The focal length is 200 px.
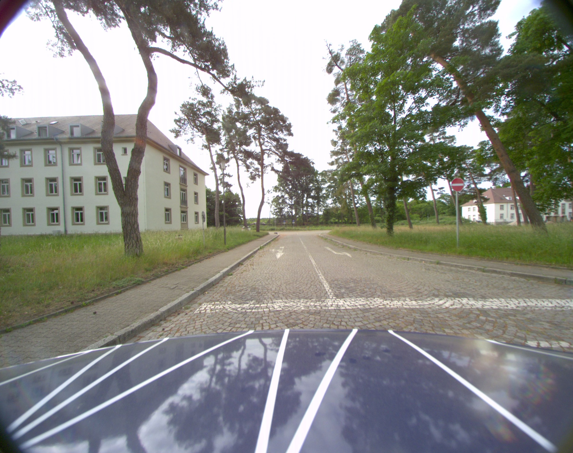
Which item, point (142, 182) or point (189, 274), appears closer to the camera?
point (189, 274)

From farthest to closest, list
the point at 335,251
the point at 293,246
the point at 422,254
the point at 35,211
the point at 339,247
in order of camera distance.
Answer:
the point at 35,211
the point at 293,246
the point at 339,247
the point at 335,251
the point at 422,254

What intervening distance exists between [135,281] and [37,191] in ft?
105

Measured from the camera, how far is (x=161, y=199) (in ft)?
86.9

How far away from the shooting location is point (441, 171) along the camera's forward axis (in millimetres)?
11838

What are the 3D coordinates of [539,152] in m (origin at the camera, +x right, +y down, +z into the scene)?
(16.22, -4.92, 12.95)

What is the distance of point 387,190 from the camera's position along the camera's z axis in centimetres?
1393

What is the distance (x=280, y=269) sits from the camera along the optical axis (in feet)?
24.8

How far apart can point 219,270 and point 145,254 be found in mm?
2416

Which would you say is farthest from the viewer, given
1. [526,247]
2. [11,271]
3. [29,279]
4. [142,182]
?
[142,182]

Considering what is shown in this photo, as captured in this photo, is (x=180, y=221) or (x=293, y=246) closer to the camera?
(x=293, y=246)

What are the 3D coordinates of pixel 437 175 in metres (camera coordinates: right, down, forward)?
(8.91, -3.15, 11.95)

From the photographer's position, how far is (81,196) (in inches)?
934

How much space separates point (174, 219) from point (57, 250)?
18.6 meters

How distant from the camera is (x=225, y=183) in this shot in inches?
802

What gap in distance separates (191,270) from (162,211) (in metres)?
23.4

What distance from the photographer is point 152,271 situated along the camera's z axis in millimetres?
6466

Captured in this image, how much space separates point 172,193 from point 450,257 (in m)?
31.6

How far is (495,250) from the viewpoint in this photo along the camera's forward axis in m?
7.53

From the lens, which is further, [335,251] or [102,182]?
[102,182]

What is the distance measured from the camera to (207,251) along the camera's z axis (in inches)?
413

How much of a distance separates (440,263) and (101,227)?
32274 millimetres

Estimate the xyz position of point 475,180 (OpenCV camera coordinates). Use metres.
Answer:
(44.53, -11.48, 47.59)
